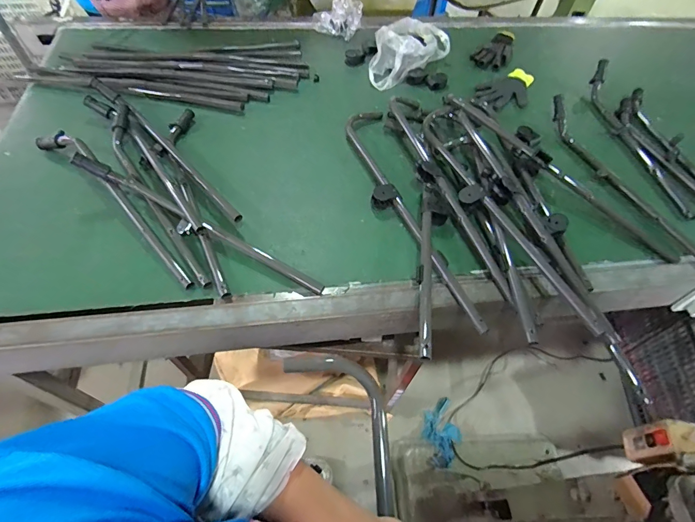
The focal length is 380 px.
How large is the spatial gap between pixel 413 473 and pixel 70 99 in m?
1.443

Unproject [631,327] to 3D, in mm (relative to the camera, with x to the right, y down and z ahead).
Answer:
(1154, 268, 1533)

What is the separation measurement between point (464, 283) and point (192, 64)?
0.952m

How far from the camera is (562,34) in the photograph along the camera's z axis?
1.275 meters

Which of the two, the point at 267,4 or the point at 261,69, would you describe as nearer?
the point at 261,69

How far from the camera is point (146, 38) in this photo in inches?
47.36

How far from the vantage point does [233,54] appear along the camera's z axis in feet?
3.760

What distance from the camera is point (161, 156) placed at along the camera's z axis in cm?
85.4

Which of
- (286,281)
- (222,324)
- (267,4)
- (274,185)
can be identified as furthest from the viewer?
(267,4)

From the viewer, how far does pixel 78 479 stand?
0.181m

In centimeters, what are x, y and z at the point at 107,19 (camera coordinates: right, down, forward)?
(-78.0, -78.5, 122.9)

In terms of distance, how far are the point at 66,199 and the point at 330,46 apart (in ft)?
2.836

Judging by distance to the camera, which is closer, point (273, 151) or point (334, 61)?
point (273, 151)

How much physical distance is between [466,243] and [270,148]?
0.516m

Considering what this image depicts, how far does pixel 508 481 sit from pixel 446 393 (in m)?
0.358

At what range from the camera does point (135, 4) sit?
1306mm

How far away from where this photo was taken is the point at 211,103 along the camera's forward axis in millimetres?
985

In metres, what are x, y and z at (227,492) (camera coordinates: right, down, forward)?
(-0.103, 0.198, 0.324)

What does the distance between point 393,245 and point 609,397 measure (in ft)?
4.282

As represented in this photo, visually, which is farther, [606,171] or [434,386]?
[434,386]

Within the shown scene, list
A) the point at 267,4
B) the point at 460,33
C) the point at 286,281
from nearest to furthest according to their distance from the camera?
the point at 286,281, the point at 460,33, the point at 267,4

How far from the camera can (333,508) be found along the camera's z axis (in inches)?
13.83

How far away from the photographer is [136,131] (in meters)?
0.885
